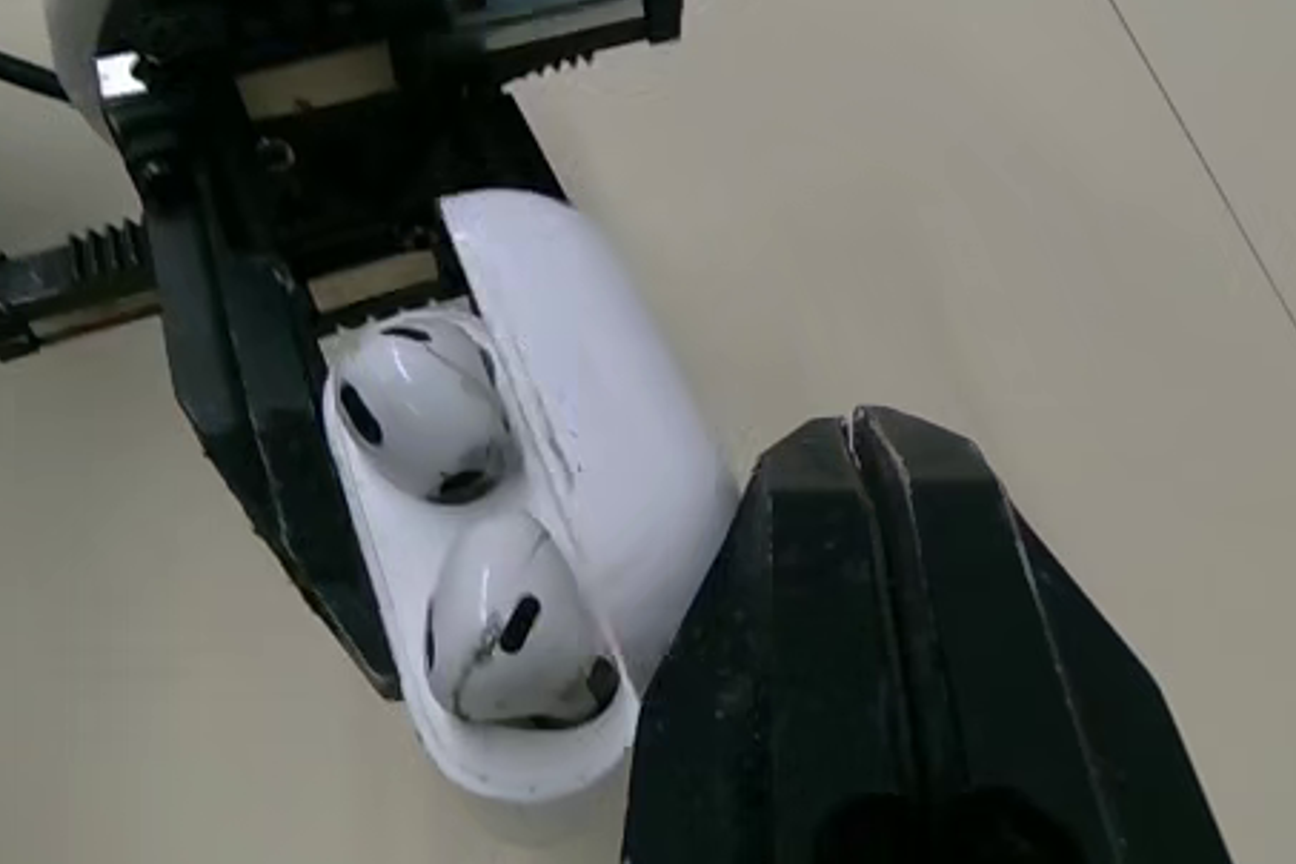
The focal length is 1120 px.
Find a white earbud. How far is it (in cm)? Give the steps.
Location: (516, 650)
Edges: (459, 539), (546, 725)
Size in the image = sqrt((546 - 459)**2 + (725 - 539)**2) = 205 px
True size ~ 1.6 cm
Depth = focal length * true size / size in the image = 1120 * 1.6 / 205 = 8.7 cm
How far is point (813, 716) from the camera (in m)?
0.061
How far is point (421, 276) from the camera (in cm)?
14.3
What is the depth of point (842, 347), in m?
0.284
